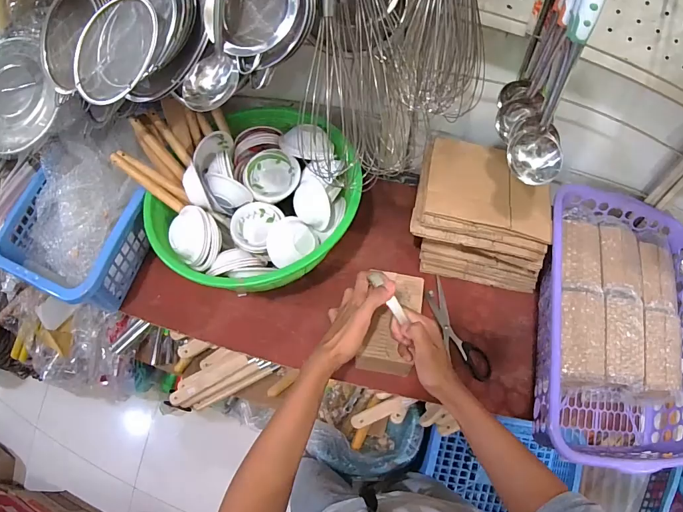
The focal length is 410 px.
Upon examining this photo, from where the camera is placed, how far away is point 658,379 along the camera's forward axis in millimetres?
478

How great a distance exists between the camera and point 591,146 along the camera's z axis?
0.607 meters

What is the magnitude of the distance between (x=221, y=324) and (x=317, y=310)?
0.521 ft

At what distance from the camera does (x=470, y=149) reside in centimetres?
62.8

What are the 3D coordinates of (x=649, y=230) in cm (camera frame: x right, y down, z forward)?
(57.6, -5.8, 61.0)

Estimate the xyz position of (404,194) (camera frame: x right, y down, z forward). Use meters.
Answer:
(0.118, -0.116, 0.760)

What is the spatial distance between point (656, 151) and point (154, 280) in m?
0.924

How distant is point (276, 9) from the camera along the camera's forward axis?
0.342 metres

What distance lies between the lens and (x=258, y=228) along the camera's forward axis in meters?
0.648

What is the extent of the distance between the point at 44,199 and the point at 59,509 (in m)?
1.160

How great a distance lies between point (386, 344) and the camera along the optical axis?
54.1cm

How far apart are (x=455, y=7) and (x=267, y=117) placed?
0.400 meters

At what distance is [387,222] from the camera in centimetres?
71.8

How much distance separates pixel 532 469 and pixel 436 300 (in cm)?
32.7

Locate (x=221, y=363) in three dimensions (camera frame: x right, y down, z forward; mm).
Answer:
(-306, 267, 975)

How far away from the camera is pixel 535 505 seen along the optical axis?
362mm

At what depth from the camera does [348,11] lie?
1.231 feet

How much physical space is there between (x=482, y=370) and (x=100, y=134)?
0.815 meters
